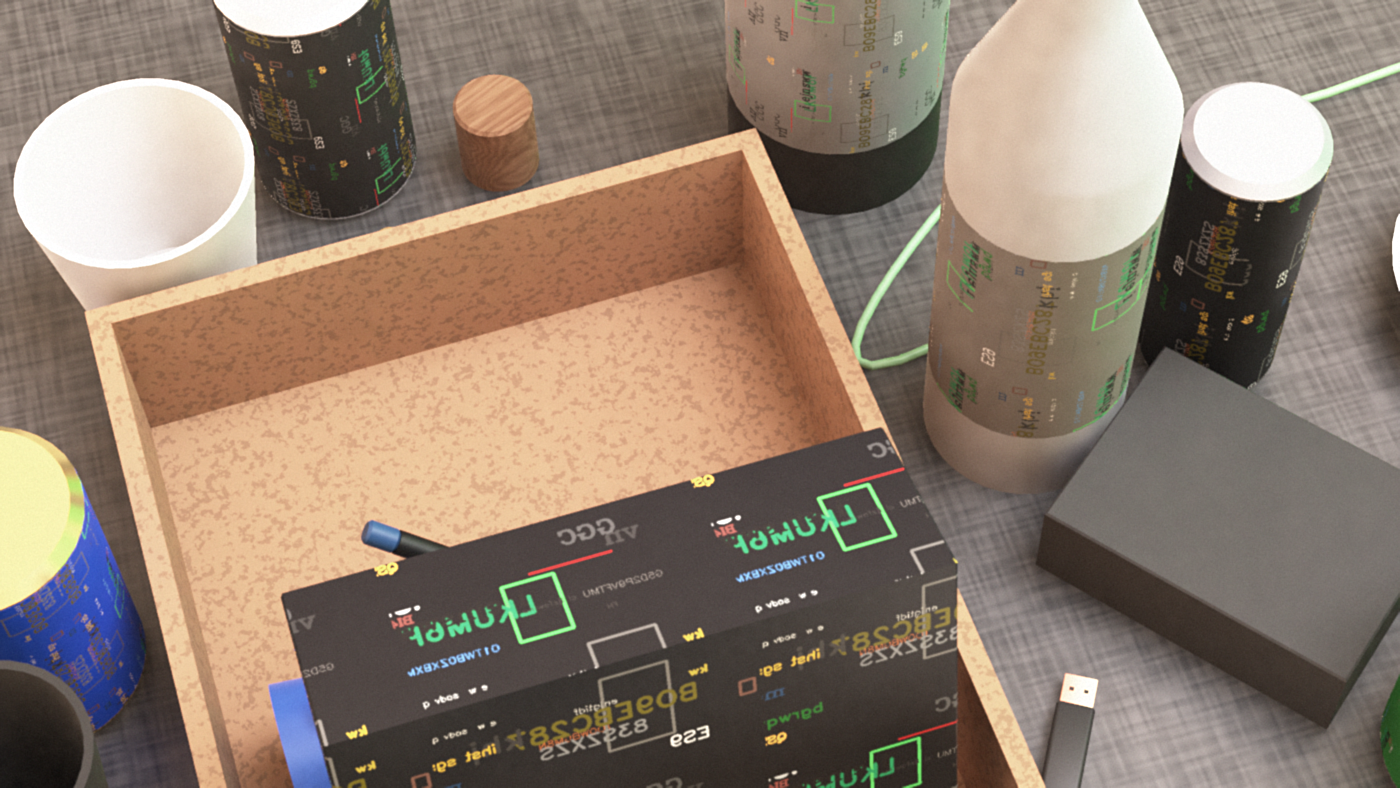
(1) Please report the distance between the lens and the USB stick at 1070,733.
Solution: 918mm
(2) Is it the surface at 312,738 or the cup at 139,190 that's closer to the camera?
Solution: The surface at 312,738
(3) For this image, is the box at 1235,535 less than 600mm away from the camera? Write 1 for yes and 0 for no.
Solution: 0
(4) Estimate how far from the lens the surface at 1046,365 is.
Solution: 908mm
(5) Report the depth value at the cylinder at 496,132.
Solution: 1035mm
